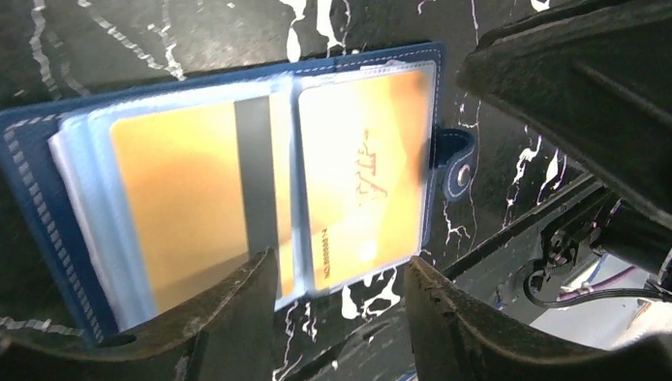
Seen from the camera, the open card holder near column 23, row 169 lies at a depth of 4.2 inches.
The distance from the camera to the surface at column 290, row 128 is 5.7 inches.
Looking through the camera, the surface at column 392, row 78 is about 6.6 inches away.
